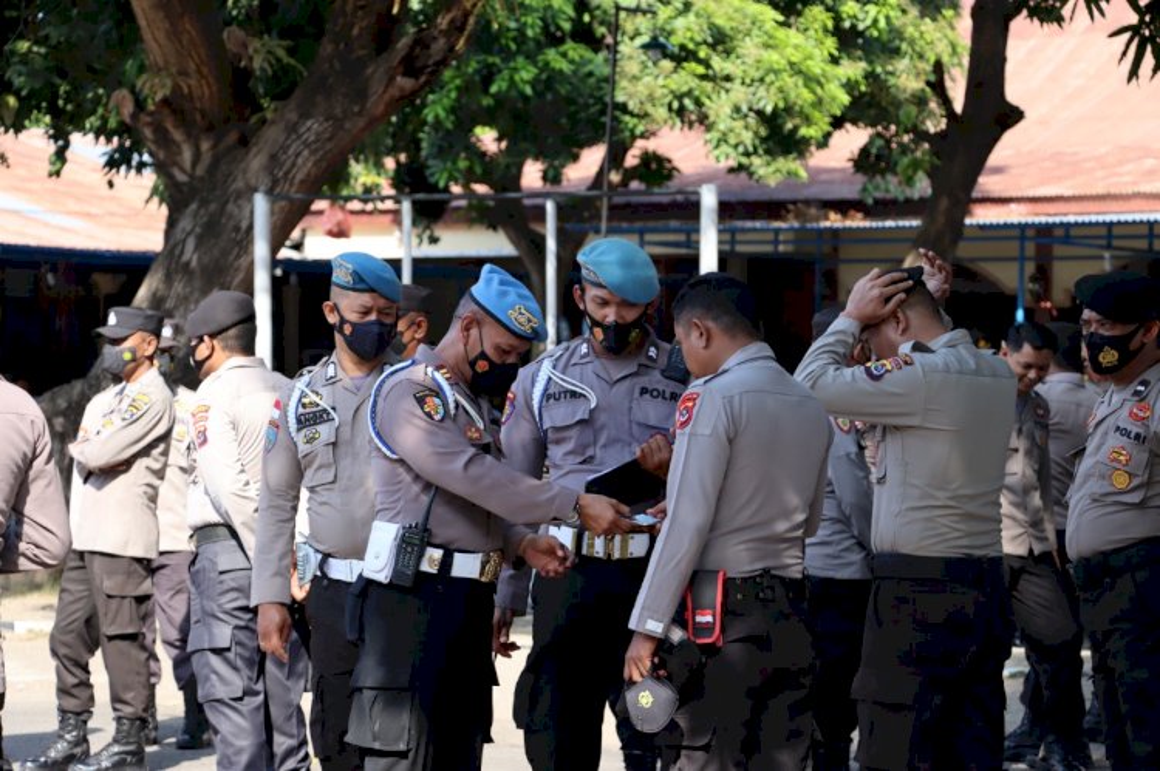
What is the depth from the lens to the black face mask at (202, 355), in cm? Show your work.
Edge pixels: (204, 336), (204, 379)
Real span across the line of sight ≈ 17.2 cm
Span in pixels = 379 - 336 = 43 px
Focal length ≈ 3210 px
Depth = focal length × real span / span in pixels = 3210 × 17.2 / 43 = 1284.0 cm
